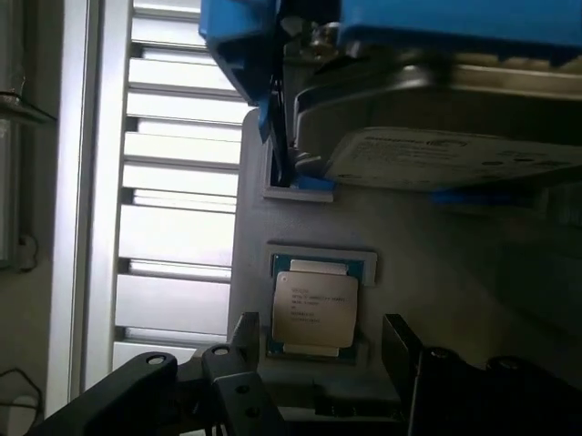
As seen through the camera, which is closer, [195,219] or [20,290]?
[195,219]

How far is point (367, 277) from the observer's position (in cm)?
18.5

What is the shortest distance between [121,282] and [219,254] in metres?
0.06

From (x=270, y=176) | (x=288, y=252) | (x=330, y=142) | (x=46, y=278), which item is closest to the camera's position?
(x=330, y=142)

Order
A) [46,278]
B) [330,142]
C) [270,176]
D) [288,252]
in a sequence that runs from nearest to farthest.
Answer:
[330,142] → [270,176] → [288,252] → [46,278]

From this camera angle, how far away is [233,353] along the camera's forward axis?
0.11 m

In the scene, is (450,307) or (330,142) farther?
(450,307)

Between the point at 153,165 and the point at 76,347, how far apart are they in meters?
0.11

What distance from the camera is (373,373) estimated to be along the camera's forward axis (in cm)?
19.7

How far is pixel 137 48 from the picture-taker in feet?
0.65

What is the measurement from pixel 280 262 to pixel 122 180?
0.10m

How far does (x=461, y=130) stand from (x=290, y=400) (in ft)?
0.54

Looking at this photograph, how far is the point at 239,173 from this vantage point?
7.63 inches

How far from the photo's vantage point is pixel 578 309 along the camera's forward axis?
137mm

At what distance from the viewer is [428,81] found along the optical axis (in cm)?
4.9

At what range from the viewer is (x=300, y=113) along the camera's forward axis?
0.07m

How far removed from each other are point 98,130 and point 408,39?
204mm

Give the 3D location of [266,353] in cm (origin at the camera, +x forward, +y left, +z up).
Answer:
(18.8, 1.3, -7.2)

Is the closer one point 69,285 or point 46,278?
point 69,285

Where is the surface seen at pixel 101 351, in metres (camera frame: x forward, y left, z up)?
(0.204, 0.109, -0.077)

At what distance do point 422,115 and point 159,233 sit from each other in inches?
6.76

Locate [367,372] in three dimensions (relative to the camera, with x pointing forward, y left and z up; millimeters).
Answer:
(197, -42, -86)

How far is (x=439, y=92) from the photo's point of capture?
5.1 cm
